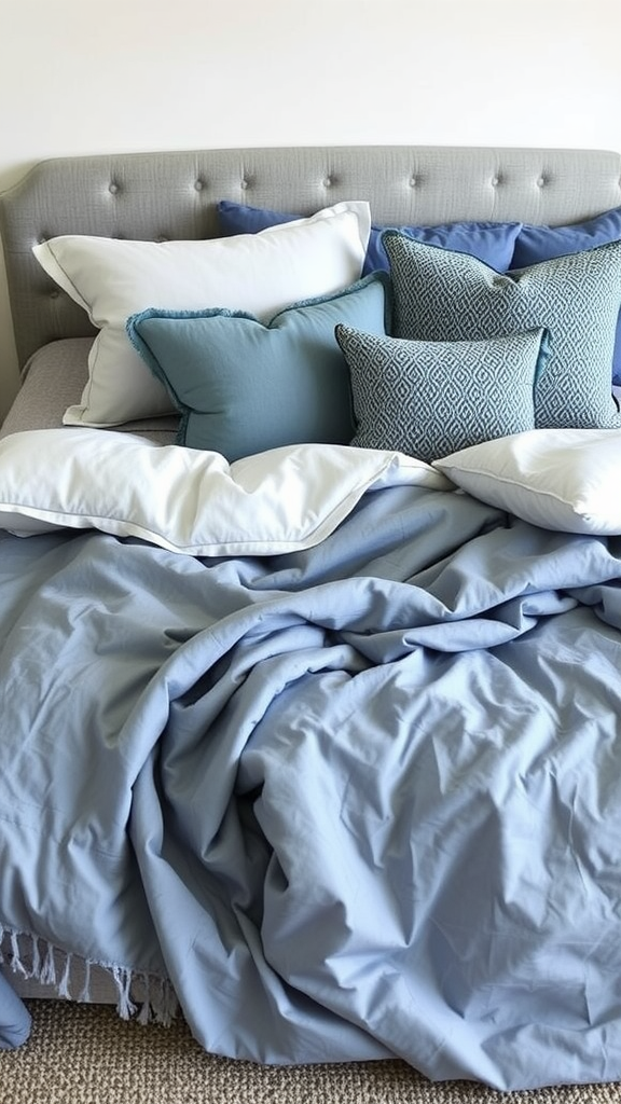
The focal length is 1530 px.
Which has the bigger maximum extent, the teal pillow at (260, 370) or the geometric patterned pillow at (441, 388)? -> teal pillow
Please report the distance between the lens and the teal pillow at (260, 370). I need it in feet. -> 10.4
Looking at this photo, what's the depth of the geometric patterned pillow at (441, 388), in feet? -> 10.1
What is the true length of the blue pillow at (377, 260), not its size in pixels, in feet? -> 2.3
